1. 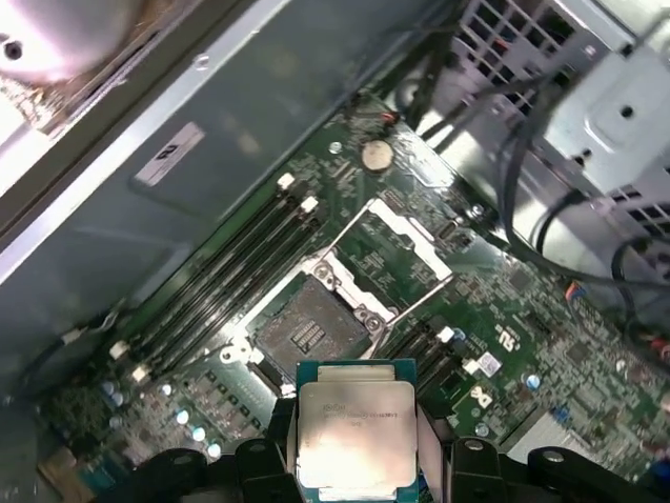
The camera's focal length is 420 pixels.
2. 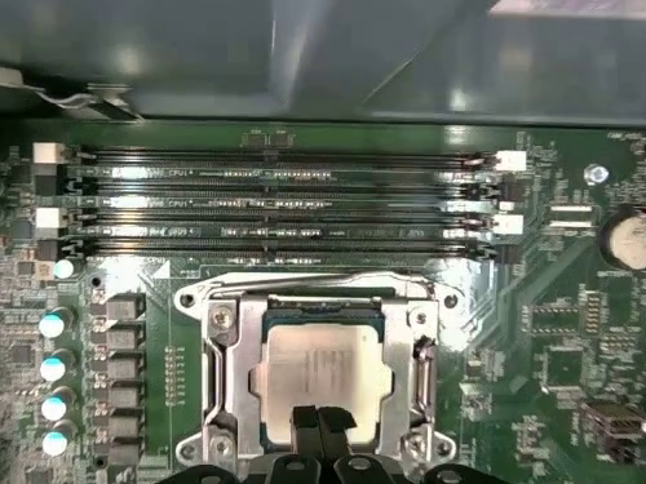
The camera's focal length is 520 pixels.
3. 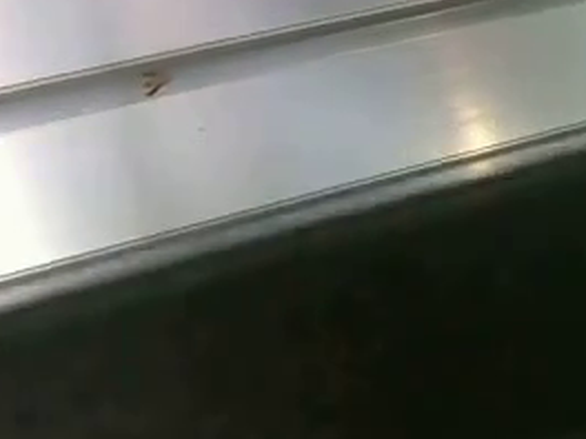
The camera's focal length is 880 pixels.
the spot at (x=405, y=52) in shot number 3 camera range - 21.8 centimetres
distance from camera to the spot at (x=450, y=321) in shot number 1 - 26.9 centimetres
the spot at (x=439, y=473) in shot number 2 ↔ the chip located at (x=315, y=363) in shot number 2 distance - 7.2 centimetres
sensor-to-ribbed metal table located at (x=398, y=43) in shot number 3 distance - 21.9 centimetres
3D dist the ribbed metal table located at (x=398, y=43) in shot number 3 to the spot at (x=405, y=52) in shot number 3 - 0.3 centimetres
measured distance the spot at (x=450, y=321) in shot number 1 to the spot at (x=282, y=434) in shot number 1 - 16.9 centimetres
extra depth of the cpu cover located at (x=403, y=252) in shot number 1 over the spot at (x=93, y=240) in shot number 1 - 10.1 centimetres
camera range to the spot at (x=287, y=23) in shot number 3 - 21.5 centimetres
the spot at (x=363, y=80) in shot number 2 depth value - 12.6 centimetres
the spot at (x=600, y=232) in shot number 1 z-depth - 28.4 centimetres
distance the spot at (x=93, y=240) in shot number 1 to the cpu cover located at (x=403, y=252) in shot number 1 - 17.6 centimetres
